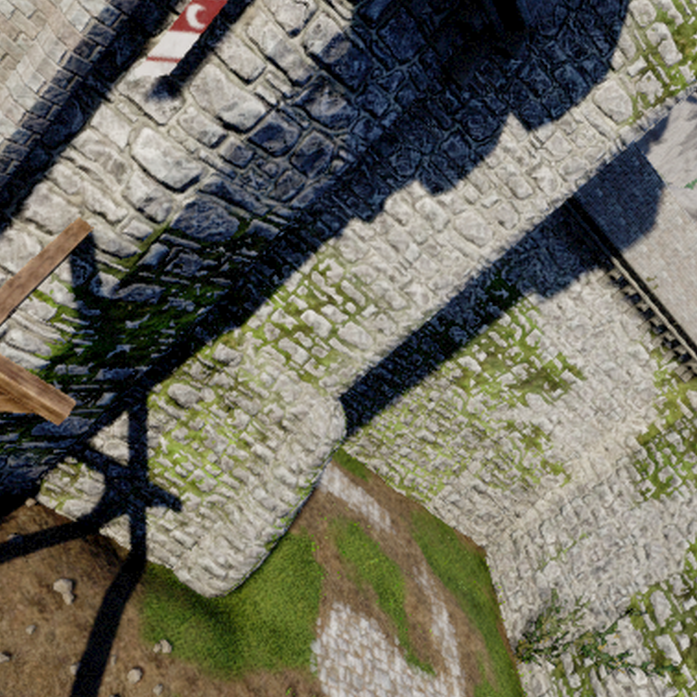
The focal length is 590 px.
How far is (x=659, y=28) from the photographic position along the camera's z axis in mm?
10790

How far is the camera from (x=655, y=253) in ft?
70.9

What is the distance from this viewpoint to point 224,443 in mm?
14234

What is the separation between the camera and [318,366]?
14.2 metres

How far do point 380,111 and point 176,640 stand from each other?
12.0m

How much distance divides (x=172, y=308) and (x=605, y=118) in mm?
9275

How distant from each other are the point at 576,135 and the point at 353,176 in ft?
15.1

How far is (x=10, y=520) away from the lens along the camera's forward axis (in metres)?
12.8

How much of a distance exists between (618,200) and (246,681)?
1883 cm

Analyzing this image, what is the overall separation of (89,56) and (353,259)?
674 cm

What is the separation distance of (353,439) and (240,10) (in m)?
18.9

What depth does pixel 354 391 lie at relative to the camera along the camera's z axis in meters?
23.7

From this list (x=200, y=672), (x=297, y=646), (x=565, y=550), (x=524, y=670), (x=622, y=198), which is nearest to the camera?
(x=200, y=672)

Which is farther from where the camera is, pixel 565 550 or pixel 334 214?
pixel 565 550

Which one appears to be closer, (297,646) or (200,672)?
(200,672)

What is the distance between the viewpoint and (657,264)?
2187cm

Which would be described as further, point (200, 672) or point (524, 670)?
point (524, 670)

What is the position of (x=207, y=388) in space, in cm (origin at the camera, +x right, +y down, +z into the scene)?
(-324, 89, 1370)

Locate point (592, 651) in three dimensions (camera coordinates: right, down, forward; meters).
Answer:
(9.13, 11.27, 22.27)

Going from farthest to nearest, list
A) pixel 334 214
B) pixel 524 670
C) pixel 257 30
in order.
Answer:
pixel 524 670
pixel 334 214
pixel 257 30

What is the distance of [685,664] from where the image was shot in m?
19.8

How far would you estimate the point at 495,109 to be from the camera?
11.4 m

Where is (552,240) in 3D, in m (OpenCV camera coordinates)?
(7.60, -4.04, 21.70)
